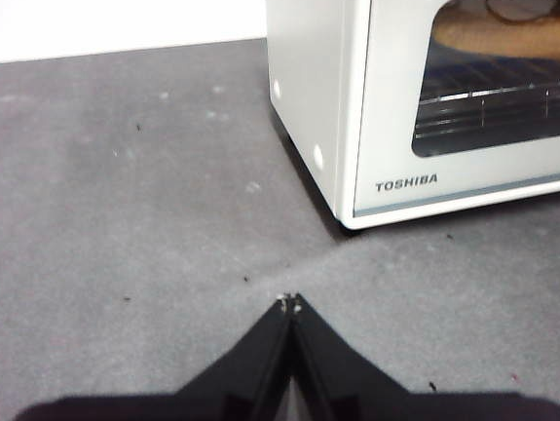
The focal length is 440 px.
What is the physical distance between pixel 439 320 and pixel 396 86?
0.431ft

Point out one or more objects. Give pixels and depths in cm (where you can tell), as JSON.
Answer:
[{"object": "table", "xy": [119, 230], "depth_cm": 32.2}, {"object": "wire rack", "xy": [498, 96]}, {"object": "oven", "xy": [361, 102], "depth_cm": 22.3}, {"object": "corn", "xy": [517, 35]}]

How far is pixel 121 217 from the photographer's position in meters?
0.33

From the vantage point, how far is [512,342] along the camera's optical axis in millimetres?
235

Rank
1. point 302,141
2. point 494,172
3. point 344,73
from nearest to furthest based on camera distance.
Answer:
point 344,73 < point 494,172 < point 302,141

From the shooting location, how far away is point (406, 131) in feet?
0.80

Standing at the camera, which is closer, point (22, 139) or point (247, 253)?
point (247, 253)

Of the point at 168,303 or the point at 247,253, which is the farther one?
the point at 247,253

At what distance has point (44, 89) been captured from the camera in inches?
21.41

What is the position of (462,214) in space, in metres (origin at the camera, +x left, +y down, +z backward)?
(-0.135, 0.003, -0.326)

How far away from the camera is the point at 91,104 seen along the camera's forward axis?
1.654 ft

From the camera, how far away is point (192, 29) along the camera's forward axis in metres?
0.67

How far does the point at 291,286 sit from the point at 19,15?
58.1cm

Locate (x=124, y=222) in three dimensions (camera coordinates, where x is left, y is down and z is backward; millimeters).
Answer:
(115, 9, -329)

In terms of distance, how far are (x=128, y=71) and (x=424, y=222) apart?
447 millimetres

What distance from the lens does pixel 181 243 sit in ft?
1.01

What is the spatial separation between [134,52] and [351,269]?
522 millimetres

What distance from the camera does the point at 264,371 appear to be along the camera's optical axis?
85 millimetres
